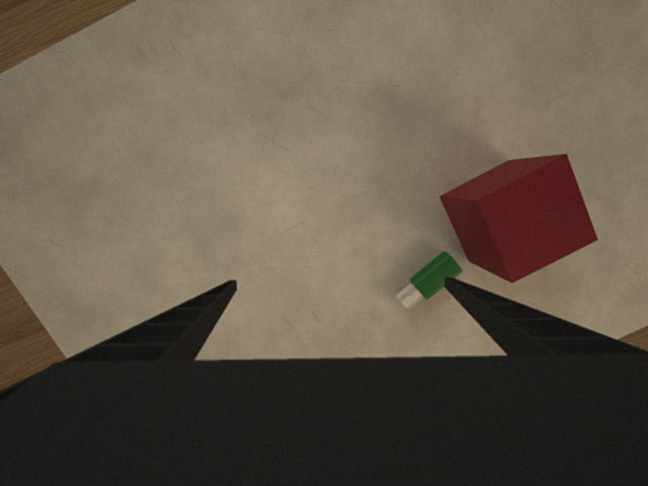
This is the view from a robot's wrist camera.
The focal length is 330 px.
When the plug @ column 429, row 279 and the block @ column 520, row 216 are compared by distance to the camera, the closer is the block.
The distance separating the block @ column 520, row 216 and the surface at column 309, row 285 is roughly 14.2 centimeters.
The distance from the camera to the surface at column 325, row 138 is 22.3 centimeters.
